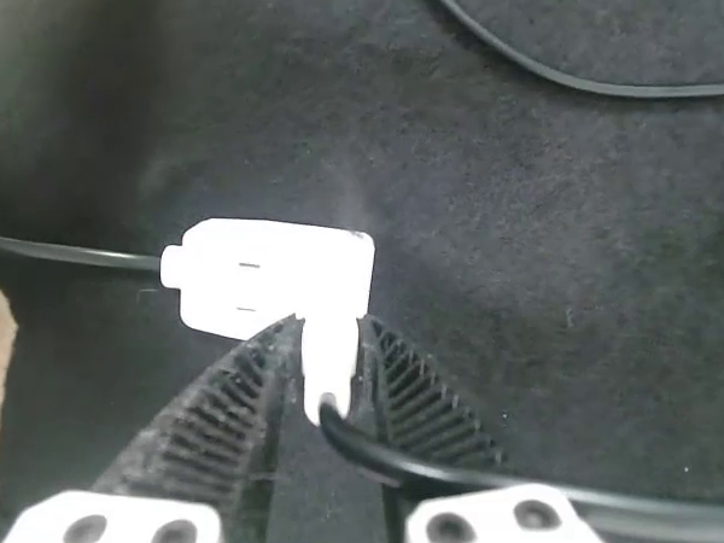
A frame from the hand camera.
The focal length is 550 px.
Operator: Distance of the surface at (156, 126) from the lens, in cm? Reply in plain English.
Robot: About 14.6 centimetres from the camera.
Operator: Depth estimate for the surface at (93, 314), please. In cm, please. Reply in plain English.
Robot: Somewhere near 16.2 centimetres.
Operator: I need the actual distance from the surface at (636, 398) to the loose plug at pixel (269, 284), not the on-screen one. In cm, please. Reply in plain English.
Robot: Best guess: 11.4 centimetres.
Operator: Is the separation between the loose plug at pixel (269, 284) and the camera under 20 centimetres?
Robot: yes
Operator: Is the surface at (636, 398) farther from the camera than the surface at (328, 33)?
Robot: yes
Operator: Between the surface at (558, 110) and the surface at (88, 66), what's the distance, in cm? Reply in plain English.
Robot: Best guess: 12.3 centimetres.
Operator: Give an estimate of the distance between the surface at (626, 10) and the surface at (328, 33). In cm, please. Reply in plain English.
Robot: Best guess: 7.4 centimetres.
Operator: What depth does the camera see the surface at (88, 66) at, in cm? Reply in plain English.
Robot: Maybe 14.2 centimetres.
